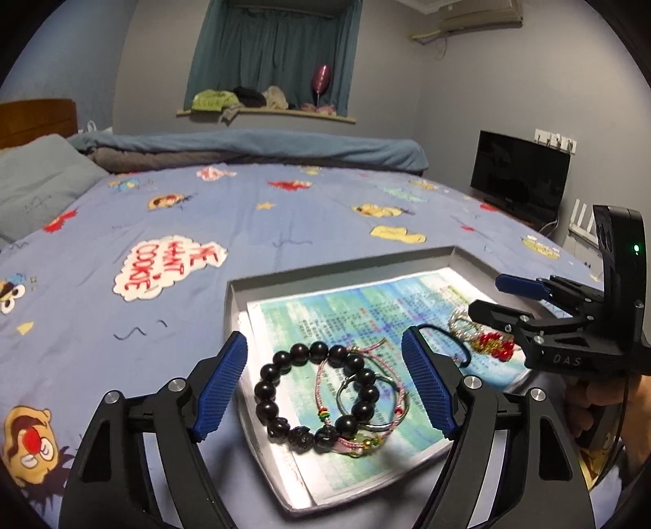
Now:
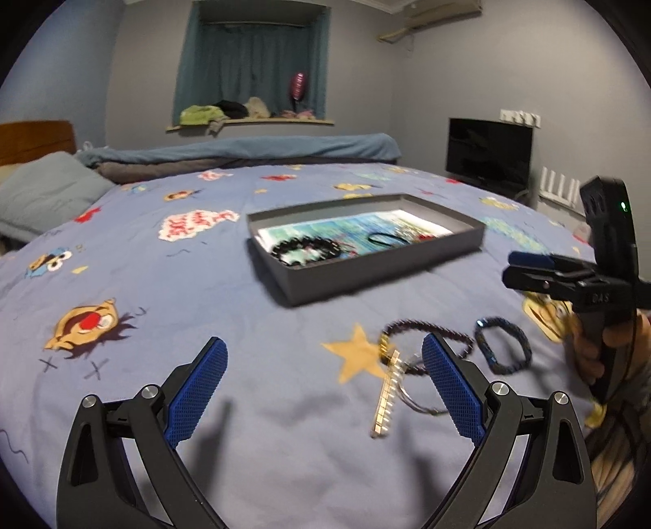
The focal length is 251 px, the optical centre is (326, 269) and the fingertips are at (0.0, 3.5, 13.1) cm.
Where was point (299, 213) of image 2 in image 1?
[308, 278]
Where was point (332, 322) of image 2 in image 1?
out of view
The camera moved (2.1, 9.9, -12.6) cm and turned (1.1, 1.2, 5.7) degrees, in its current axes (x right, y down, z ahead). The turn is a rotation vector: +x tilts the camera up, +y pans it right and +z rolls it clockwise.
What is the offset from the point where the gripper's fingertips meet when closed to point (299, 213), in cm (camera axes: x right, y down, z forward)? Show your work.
Same point in image 1: (308, 278)
Lens distortion: small
With the camera's turn undone = (308, 278) rotated by (-1.1, -1.2, -5.7) degrees = (304, 285)
Shift in y = 285 - 213 = 72 px
Pixels from centre = 285 - 269 = 16 px
Depth = (focal length * move down - pixels from centre * move ahead) / shift = (251 * 9.9 - 16 * (-12.6)) / 72 = (2484.9 - (-201.6)) / 72 = 2686.5 / 72 = 37.3 cm
Right of the camera ~ -4.0 cm
Down from the camera ~ -8.5 cm
From the fingertips = (right, down, depth) - fingertips = (-4.0, -8.5, 37.3) - (0.0, 3.5, 13.1) = (-4.0, -12.0, 24.2) cm
Between the fingers? no
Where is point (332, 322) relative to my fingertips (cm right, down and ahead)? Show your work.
Same point in image 1: out of view, so can't triangulate
Depth by eye ~ 18.6 cm
Right of the camera = (x - centre x) * depth / focal length = (332 - 326) * 18.6 / 251 = 0.4 cm
Down from the camera = (y - centre y) * depth / focal length = (322 - 269) * 18.6 / 251 = 3.9 cm
From the fingertips = (right, down, depth) - fingertips = (0.4, 3.9, 18.6) - (0.0, 3.5, 13.1) = (0.4, 0.4, 5.5) cm
Between the fingers? no
